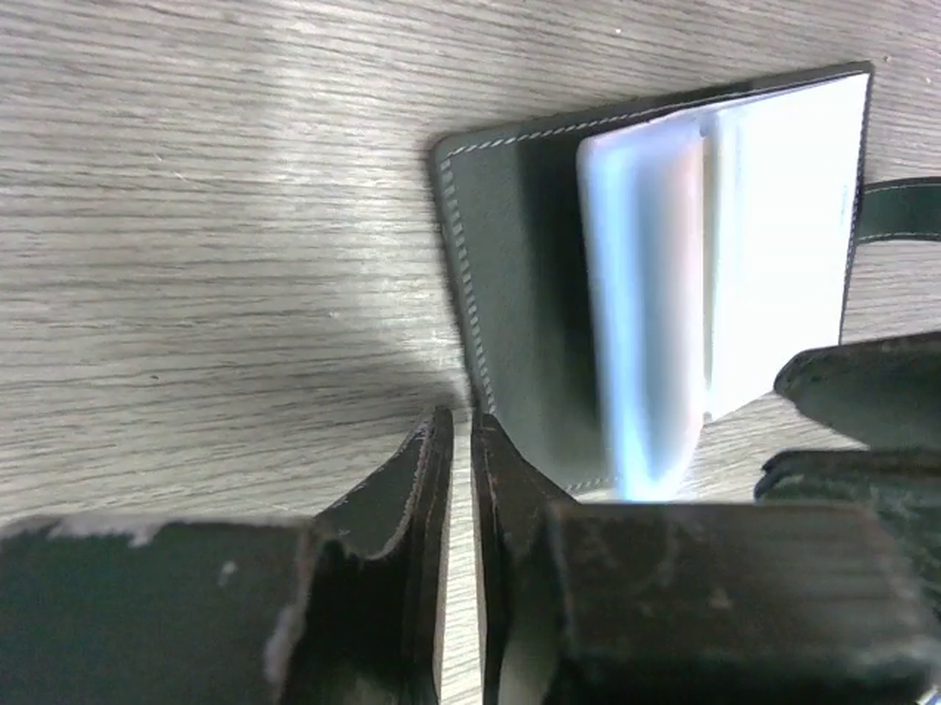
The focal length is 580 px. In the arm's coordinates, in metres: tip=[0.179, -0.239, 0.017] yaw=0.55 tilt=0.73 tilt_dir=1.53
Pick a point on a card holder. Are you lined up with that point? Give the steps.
Card holder: at (505, 182)
Going straight down, the gripper lands at: (449, 418)
Gap right in the picture ≈ 0.012 m
Gap up in the picture ≈ 0.060 m
Picture right, in the arm's axes = (cos(yaw), sin(yaw)) = (cos(0.55), sin(0.55)) = (0.853, 0.523)
Picture up, in the arm's axes = (-sin(yaw), cos(yaw)) = (-0.523, 0.853)
Move = gap right · picture right + gap up · picture up = 0.012 · (0.853, 0.523) + 0.060 · (-0.523, 0.853) = (-0.021, 0.057) m
New position = tip + move = (0.179, -0.239) + (-0.021, 0.057) = (0.158, -0.182) m
Length of the move = √((-0.021)² + 0.057²) = 0.061 m
Lined up (within 0.02 m)? 0.061 ≥ 0.02, so no
